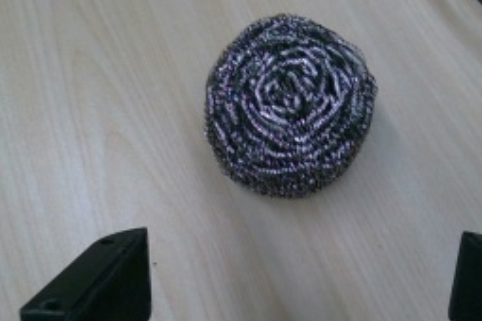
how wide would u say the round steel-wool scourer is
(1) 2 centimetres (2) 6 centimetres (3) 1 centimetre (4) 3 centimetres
2
